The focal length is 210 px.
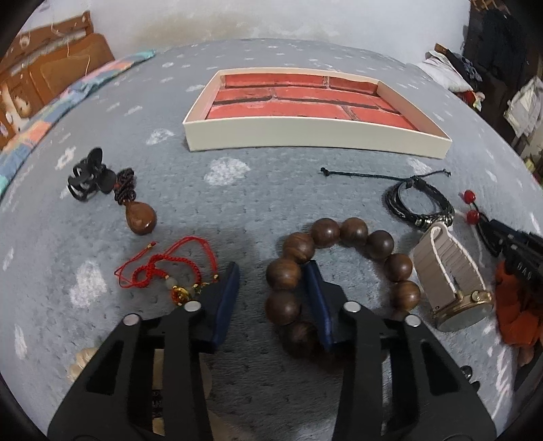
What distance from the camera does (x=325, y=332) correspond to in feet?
0.216

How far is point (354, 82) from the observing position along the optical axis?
1.122ft

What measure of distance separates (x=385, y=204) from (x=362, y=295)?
0.085m

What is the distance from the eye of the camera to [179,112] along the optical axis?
0.271 metres

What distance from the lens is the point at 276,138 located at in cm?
19.7

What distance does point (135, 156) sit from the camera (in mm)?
201

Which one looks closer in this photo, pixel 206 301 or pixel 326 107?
pixel 206 301

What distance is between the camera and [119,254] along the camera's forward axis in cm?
12.3

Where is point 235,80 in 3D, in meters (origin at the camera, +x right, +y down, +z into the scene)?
(-0.069, -0.259, 0.336)

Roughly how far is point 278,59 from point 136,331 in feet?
2.381

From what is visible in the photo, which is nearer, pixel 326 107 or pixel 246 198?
pixel 246 198

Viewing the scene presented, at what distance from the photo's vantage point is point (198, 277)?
117 millimetres

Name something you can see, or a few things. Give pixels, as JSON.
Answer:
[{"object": "wooden bead bracelet", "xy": [343, 271]}]

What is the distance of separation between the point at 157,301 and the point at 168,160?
0.473ft

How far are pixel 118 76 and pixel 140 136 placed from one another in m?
0.846

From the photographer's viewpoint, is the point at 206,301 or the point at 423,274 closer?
the point at 206,301

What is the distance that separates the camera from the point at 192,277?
0.388 feet

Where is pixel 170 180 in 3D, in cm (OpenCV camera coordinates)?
(-9.1, -3.2, 17.3)
